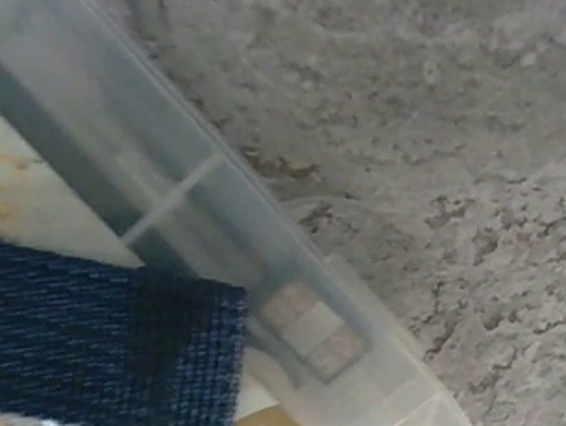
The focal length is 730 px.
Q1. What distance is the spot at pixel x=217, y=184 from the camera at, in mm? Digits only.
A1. 96

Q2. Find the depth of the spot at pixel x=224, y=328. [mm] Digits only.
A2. 90

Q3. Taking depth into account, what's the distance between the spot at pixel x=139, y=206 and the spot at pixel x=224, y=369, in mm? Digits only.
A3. 23

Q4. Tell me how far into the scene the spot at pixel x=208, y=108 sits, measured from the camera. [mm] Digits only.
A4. 107

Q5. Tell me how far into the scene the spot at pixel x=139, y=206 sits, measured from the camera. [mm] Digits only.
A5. 93

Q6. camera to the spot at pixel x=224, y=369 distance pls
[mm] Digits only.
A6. 89

